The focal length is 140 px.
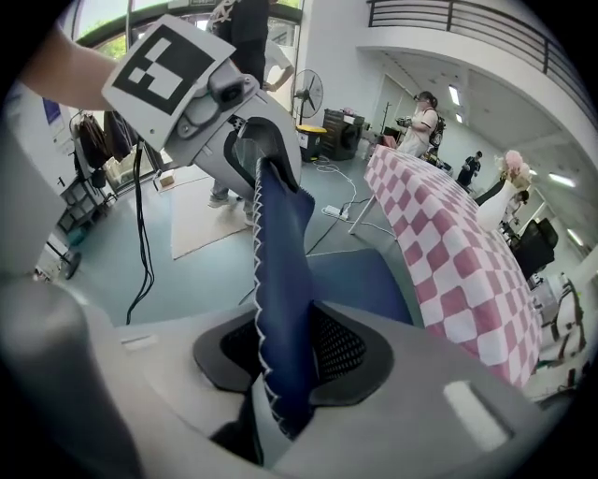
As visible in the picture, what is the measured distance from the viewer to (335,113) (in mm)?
1807

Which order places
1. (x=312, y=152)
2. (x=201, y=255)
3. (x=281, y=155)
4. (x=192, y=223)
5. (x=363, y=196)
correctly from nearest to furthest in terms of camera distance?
1. (x=281, y=155)
2. (x=201, y=255)
3. (x=192, y=223)
4. (x=363, y=196)
5. (x=312, y=152)

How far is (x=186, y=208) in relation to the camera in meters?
1.172

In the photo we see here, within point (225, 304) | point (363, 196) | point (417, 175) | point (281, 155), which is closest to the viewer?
point (281, 155)

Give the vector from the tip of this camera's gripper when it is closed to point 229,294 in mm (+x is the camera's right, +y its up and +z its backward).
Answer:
(-442, -311, -654)

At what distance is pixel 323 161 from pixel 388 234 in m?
1.615

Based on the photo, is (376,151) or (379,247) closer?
(376,151)

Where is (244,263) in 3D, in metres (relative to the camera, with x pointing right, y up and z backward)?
(-0.400, -0.196, -0.906)

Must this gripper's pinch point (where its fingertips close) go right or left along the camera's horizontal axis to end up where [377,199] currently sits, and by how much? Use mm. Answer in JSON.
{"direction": "right", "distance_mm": 419}

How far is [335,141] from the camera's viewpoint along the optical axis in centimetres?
206.7

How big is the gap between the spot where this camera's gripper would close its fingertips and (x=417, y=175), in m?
0.657

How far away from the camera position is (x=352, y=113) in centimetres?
189.1

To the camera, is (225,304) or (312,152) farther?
(312,152)

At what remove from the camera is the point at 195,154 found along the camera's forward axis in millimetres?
95

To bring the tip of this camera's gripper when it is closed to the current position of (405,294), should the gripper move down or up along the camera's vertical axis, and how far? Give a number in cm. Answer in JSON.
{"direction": "down", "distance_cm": 40.4}

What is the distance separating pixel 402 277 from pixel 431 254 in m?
0.816

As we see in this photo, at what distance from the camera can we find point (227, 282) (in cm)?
80.5

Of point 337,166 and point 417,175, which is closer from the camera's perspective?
point 417,175

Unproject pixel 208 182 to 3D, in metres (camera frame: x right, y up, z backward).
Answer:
(-1.151, 0.635, -1.469)

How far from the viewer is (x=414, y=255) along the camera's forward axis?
1.341ft

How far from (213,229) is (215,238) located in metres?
0.100

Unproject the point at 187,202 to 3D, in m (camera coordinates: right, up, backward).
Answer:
(-1.228, 0.342, -1.222)

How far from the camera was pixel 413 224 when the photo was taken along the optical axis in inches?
16.91

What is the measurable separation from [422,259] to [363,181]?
5.963 feet

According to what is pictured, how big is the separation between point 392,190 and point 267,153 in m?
0.630

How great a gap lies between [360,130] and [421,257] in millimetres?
2693

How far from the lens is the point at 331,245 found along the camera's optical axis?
3.572 feet
